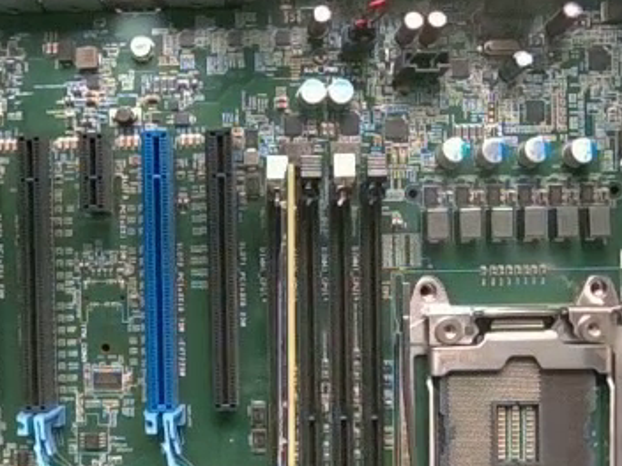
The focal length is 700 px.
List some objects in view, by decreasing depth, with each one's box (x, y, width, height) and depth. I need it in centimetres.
- black expansion slot: [78, 131, 35, 83]; 22.4 cm
- black memory slot: [18, 138, 39, 270]; 22.2 cm
- black expansion slot: [205, 129, 35, 282]; 22.1 cm

